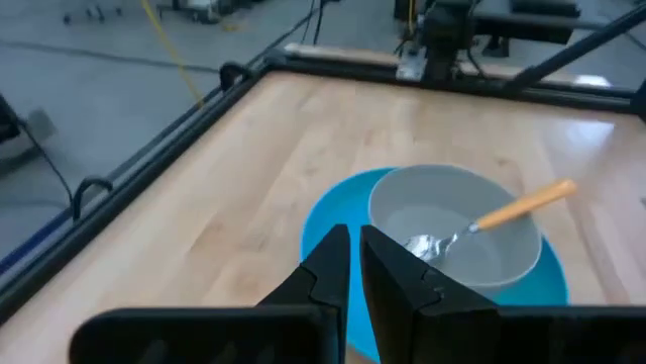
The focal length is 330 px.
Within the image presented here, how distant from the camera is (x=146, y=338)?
3.5 centimetres

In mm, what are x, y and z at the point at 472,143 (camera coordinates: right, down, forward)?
(234, -67, 517)

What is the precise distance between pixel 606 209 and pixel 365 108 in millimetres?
378

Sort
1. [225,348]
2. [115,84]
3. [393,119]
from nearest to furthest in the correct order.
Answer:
[225,348]
[393,119]
[115,84]

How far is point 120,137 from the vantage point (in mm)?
2072

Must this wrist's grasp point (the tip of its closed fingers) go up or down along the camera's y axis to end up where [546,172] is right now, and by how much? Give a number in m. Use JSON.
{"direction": "up", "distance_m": 0.037}

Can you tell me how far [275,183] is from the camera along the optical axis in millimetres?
443

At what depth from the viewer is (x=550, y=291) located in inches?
11.32

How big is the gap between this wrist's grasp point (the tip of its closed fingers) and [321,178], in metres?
0.342

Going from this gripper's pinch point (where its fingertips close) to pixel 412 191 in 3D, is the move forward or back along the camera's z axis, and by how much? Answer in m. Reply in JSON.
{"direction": "forward", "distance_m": 0.260}

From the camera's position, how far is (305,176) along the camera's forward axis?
0.454 metres

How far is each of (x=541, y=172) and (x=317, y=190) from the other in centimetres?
31.6

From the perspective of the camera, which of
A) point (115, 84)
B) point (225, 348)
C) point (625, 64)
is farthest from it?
point (115, 84)

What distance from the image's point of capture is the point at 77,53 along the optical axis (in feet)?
10.279

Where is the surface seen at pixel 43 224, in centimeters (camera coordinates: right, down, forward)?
(-131.0, 18.5, 150.2)

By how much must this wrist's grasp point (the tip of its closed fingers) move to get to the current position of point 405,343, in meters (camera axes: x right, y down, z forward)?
(0.006, 0.012, -0.045)

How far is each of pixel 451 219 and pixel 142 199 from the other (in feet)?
1.250

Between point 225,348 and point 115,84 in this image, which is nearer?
point 225,348

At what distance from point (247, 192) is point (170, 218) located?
9.8 cm

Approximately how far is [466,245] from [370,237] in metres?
0.293

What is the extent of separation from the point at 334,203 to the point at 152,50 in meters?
3.583

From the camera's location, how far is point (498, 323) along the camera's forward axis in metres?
0.036

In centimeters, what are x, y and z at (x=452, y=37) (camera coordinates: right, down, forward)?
(23.5, -27.2, 60.0)

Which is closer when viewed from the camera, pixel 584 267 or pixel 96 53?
pixel 584 267

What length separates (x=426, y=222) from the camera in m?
0.372

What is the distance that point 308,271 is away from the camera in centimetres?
7.2

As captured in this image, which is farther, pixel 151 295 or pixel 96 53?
pixel 96 53
